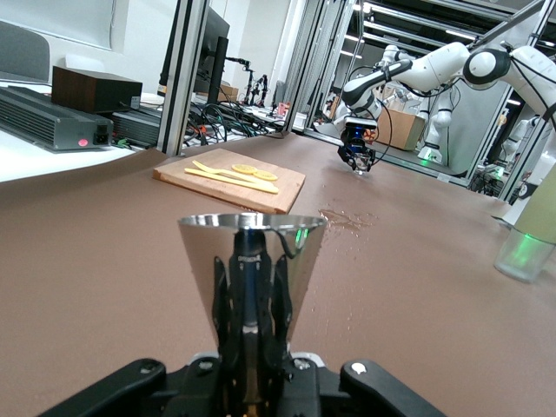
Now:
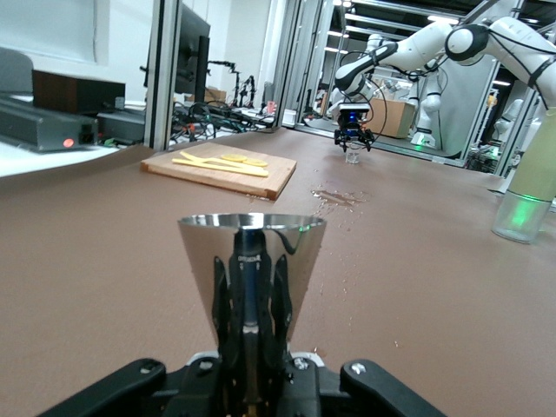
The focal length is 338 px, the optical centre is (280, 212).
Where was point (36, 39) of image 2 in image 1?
[53, 21]
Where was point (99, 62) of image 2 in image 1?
[114, 48]
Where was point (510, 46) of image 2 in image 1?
[530, 76]
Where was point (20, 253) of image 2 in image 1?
[36, 270]
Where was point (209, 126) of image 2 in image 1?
[221, 128]
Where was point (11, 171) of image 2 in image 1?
[27, 172]
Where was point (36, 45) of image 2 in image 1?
[53, 27]
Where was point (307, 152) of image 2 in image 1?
[316, 163]
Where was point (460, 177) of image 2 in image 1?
[464, 200]
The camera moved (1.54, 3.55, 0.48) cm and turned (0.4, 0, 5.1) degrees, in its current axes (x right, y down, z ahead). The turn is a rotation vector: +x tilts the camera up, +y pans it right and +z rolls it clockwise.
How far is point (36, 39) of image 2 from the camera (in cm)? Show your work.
Same point in image 1: (53, 21)
Lens distortion: small
Without the rotation = (53, 21) rotated by (-0.4, 0, -5.1) degrees = (38, 45)
Disparity in y = 45 - 39 = 6 px, too small to triangulate
Depth by eye ~ 225.2 cm
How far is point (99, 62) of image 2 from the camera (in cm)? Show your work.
Same point in image 1: (114, 48)
Lens distortion: small
Without the rotation = (114, 48) rotated by (-0.4, 0, -5.1) degrees = (101, 66)
Disparity in y = 66 - 62 = 4 px, too small to triangulate
Depth by eye ~ 273.2 cm
